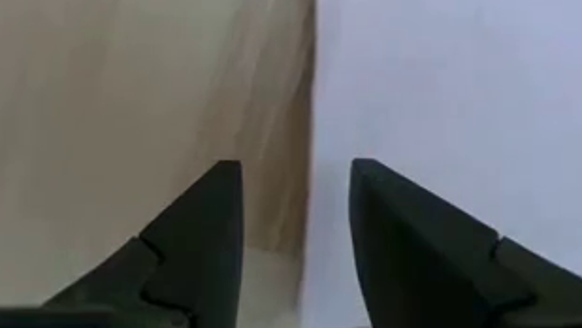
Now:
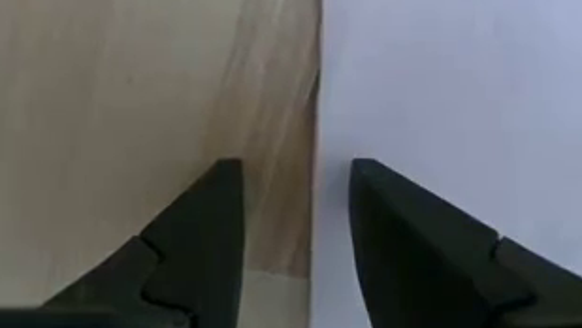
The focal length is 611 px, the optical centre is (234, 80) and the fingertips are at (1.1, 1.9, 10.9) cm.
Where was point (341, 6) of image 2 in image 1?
[335, 8]
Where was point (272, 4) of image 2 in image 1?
[263, 5]
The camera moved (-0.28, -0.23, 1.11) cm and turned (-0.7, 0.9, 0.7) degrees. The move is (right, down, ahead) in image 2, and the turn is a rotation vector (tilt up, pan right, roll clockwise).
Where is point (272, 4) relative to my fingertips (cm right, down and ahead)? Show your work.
In image 1: (263, 5)
Lens distortion: small, but the point shifts too little to triangulate reliably
Depth ≈ 10.4 cm
Right of the camera = (x − centre x) × depth / focal length = (272 − 234) × 10.4 / 611 = 0.6 cm
Down from the camera = (y − centre y) × depth / focal length = (4 − 80) × 10.4 / 611 = -1.3 cm
Offset = (right, down, depth) − fingertips = (0.6, -1.3, 10.4) − (1.1, 1.9, 10.9) = (-0.5, -3.2, -0.5) cm
Is that point where the fingertips would close? no
